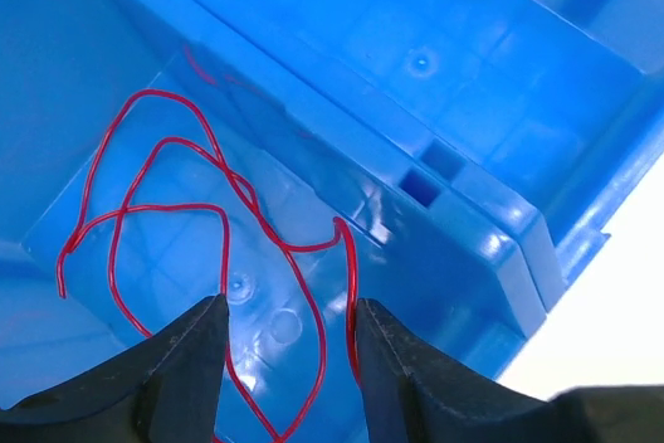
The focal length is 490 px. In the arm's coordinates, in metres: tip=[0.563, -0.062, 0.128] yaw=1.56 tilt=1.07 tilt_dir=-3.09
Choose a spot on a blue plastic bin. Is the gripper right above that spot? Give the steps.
Blue plastic bin: at (469, 100)
Spot straight below the gripper: (323, 318)
Gap right in the picture ≈ 0.078 m
Gap up in the picture ≈ 0.110 m
Picture right, in the arm's axes = (cos(yaw), sin(yaw)) = (cos(1.56), sin(1.56)) = (0.011, 1.000)
Picture up, in the arm's axes = (-sin(yaw), cos(yaw)) = (-1.000, 0.011)
Move = gap right · picture right + gap up · picture up = 0.078 · (0.011, 1.000) + 0.110 · (-1.000, 0.011) = (-0.109, 0.079) m
New position = tip + move = (0.563, -0.062) + (-0.109, 0.079) = (0.454, 0.017) m
Length of the move = √((-0.109)² + 0.079²) = 0.135 m
Lined up (within 0.02 m)? 0.135 ≥ 0.02, so no
